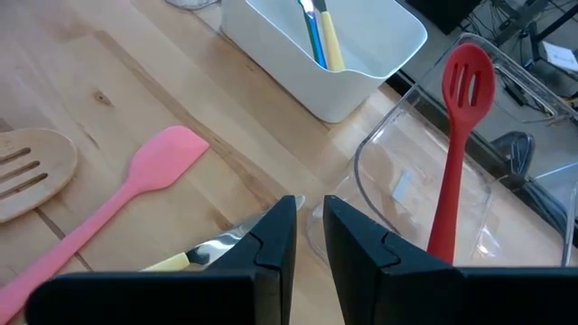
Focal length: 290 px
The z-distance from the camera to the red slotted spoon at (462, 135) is 275 mm.
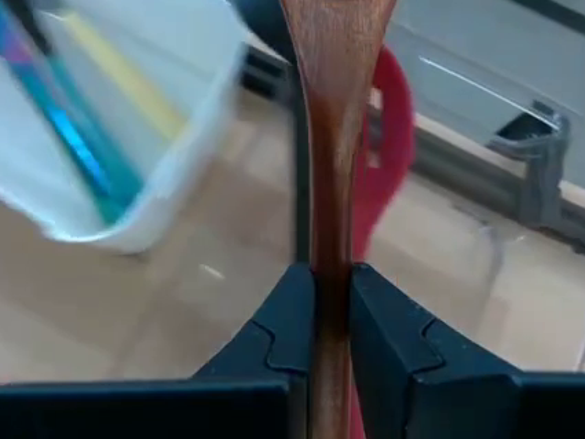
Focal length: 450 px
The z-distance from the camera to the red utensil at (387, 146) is 206 mm.
